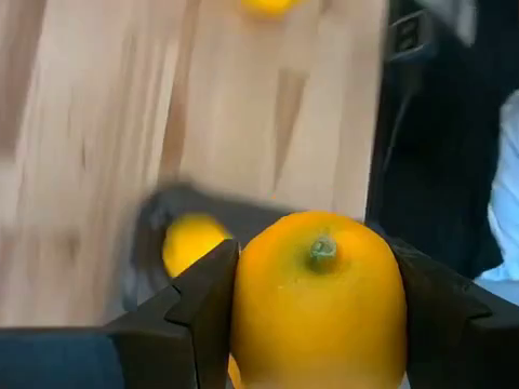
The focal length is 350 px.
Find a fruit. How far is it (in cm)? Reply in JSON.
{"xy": [320, 297], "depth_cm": 7.8}
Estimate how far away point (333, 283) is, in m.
0.079
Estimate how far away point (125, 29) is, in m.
0.250
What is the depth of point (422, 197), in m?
0.478
